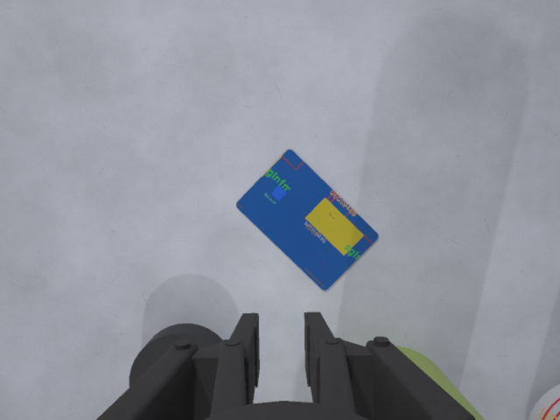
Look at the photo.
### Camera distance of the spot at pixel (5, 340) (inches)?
10.3 inches

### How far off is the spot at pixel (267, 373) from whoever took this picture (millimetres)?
263 millimetres

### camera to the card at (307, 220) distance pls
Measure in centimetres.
25.6 centimetres

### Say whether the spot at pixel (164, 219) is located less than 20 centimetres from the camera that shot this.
no

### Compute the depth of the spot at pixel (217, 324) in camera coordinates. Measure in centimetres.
26.1 centimetres

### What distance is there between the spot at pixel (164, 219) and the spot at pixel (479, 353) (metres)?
0.236 metres

